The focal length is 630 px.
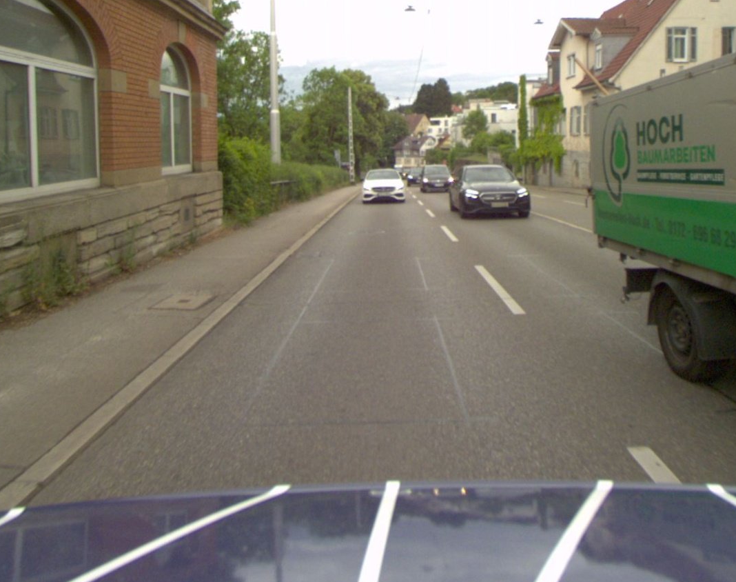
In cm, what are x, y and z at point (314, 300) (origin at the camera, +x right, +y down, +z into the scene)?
(-65, 7, 806)

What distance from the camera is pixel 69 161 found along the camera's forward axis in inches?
309

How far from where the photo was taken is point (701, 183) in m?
3.70

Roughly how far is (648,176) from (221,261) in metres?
8.19

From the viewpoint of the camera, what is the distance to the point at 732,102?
125 inches

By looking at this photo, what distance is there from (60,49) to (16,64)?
0.93 metres

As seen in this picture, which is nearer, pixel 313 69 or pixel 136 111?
pixel 136 111

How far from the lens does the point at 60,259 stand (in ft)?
23.8

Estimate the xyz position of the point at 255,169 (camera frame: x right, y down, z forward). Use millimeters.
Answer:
(-3123, -3395, 17276)

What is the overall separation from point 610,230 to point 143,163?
725cm

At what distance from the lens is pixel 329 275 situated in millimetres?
9627

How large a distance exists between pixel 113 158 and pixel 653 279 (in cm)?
713

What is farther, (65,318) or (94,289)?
(94,289)

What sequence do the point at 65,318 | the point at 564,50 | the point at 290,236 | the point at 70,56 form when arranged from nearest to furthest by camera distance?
the point at 65,318 < the point at 70,56 < the point at 290,236 < the point at 564,50

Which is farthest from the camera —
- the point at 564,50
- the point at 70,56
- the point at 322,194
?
the point at 564,50

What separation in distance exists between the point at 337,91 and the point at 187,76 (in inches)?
2493

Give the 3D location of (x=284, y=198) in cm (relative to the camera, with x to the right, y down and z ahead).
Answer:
(-277, -311, 2087)

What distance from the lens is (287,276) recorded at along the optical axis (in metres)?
9.74

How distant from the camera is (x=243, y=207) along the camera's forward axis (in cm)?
1603

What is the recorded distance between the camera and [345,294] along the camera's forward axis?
328 inches

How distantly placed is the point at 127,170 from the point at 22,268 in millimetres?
2952

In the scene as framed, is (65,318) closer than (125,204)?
Yes

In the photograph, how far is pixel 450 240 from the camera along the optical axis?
13.4 m
